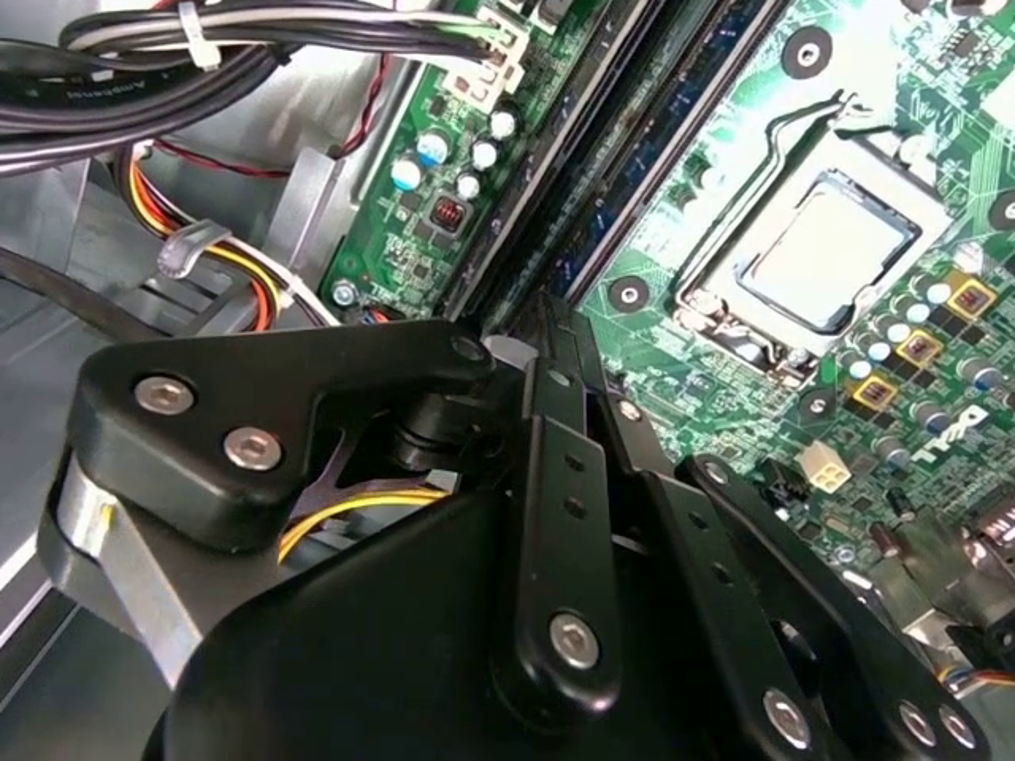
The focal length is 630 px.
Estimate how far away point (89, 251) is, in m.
0.159
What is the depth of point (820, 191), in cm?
16.6
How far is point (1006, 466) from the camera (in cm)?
21.5
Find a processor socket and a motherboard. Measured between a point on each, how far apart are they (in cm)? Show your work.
Processor socket: pixel (830, 222), depth: about 17.0 cm
Motherboard: pixel (801, 305), depth: about 18.2 cm
Gap in the image plane: about 2.1 cm
Depth gap = 18.2 - 17.0 = 1.2 cm
Distance = sqrt(gap in the image plane^2 + depth gap^2) = sqrt(2.1^2 + 1.2^2) = 2.4 cm
